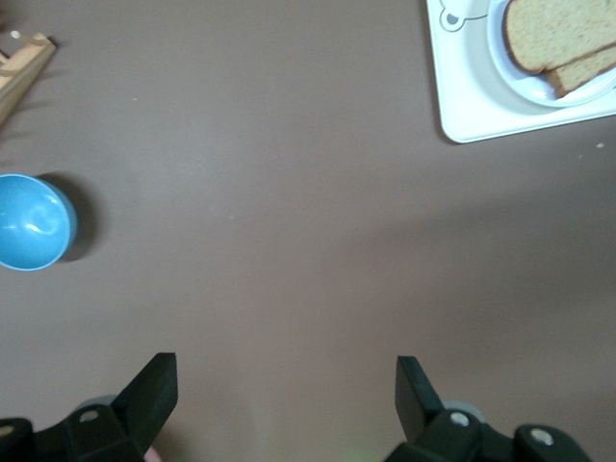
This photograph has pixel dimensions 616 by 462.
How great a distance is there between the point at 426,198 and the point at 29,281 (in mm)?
628

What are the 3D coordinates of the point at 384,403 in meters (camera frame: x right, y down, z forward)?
(0.124, 0.284, 0.626)

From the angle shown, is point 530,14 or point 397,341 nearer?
point 530,14

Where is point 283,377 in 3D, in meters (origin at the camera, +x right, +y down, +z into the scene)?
(-0.045, 0.235, 0.614)

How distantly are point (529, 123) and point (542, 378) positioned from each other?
0.419 metres

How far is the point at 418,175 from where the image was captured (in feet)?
1.833

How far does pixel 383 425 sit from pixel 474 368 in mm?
181

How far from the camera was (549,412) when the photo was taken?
0.634 metres

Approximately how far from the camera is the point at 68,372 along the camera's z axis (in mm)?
605

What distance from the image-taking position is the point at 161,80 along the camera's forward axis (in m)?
0.527

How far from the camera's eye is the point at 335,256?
57.9 cm

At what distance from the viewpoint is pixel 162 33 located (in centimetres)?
51.6

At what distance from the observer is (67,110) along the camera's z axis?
53.2 cm

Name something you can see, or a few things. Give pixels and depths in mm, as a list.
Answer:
- blue bowl [31,221]: 545 mm

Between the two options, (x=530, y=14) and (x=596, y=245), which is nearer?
(x=530, y=14)

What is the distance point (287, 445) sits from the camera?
0.637 meters

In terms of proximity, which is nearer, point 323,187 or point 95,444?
point 95,444

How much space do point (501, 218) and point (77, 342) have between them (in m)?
0.699
